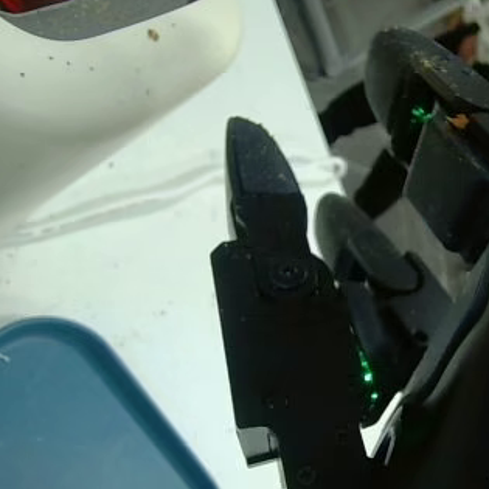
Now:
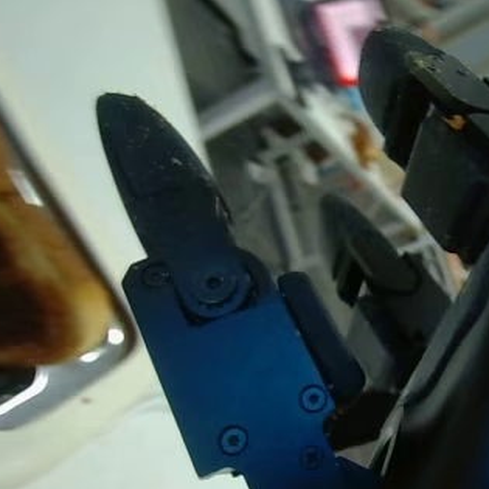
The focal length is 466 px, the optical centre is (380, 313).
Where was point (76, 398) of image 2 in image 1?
[140, 27]
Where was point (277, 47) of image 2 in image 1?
out of view
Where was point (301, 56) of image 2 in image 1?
out of view
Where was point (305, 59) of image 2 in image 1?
out of view
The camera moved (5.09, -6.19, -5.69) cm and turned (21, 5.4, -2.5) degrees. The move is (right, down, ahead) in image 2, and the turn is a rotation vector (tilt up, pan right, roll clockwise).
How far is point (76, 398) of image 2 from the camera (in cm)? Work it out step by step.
Same point in image 1: (140, 27)
Lens distortion: small
With the camera's turn undone = (140, 27) rotated by (-21, -5.4, 2.5) degrees = (129, 209)
Disparity in y = 209 − 398 = -189 px
Pixels from centre = 209 − 313 = -104 px
Depth = (focal length × move down − pixels from centre × move ahead) ÷ disparity = (466 × (-6.19) − (-104) × (-5.69)) ÷ (-189) = (-2884.54 − 591.76) ÷ (-189) = -3476.3 ÷ (-189) = 18.4 cm
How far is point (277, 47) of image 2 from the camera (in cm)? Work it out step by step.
Same point in image 1: out of view, so can't triangulate
Depth ≈ 126.1 cm
